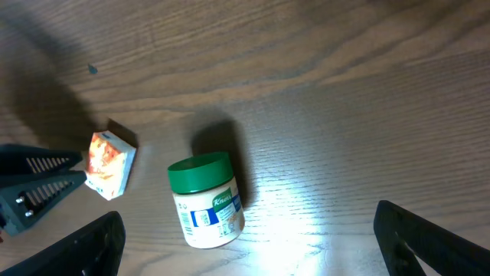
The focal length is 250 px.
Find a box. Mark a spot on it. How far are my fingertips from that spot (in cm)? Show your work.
Where the fingertips would meet: pixel (242, 228), depth ≈ 9.5 cm
Box: pixel (109, 166), depth ≈ 29.9 cm
Forward = object depth − fingertip depth = 29.9 − 9.5 = 20.4 cm
Right of the fingertips ≈ -16.2 cm
Down from the fingertips ≈ 0.1 cm
Total distance = √(forward² + right² + down²) = √(20.4² + (-16.2)² + 0.1²) = 26.1 cm
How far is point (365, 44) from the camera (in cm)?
22.5
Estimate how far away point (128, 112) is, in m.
0.312
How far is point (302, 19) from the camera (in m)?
0.236
